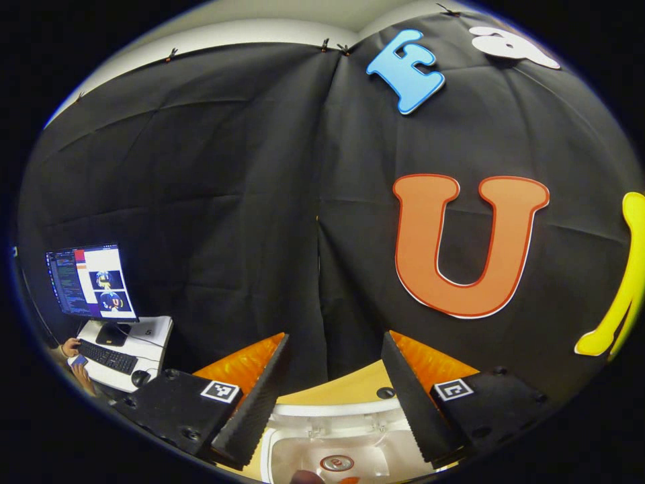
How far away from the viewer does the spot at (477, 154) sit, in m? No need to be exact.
0.27 m.
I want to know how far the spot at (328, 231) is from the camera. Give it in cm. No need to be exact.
64 cm.
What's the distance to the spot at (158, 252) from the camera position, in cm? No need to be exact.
61 cm.
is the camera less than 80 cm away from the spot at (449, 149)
Yes.
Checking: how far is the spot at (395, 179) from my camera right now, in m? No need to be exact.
0.45 m.
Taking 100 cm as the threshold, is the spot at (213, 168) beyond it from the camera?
No.
